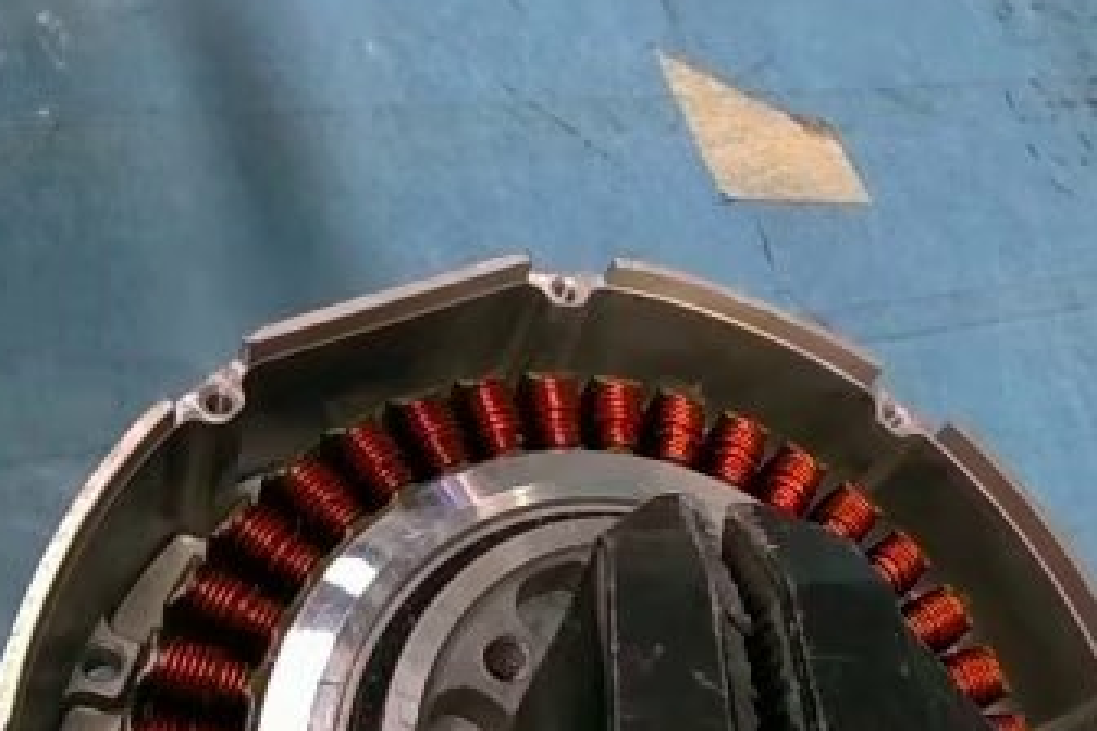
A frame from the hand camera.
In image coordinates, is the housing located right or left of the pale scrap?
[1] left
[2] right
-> [1] left
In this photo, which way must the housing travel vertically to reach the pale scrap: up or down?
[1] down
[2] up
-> [2] up
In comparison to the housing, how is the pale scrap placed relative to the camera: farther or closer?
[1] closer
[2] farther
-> [2] farther
